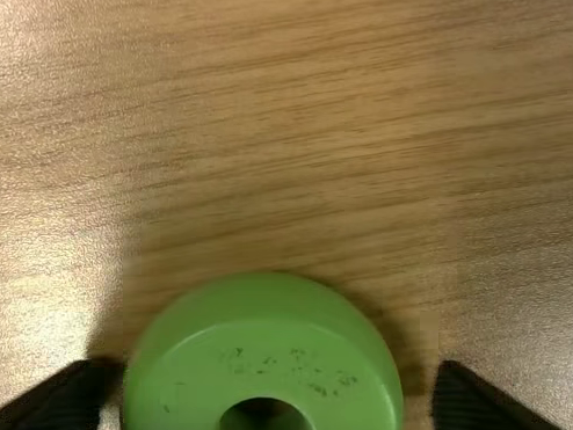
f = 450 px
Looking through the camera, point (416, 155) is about 4 inches away.
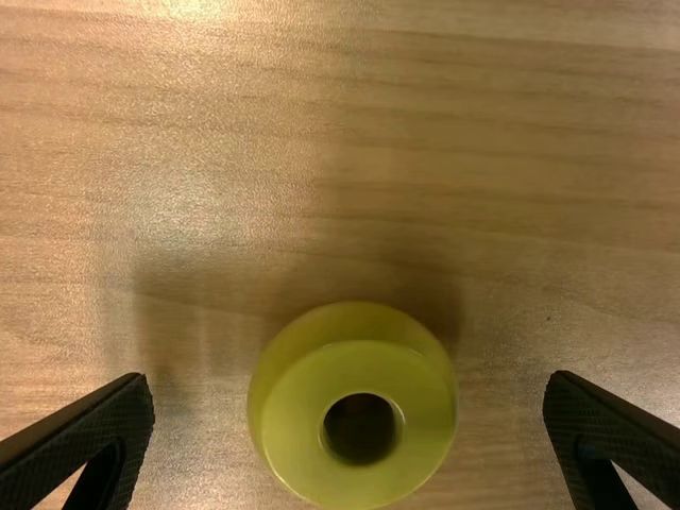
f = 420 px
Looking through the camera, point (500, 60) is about 4 inches away.
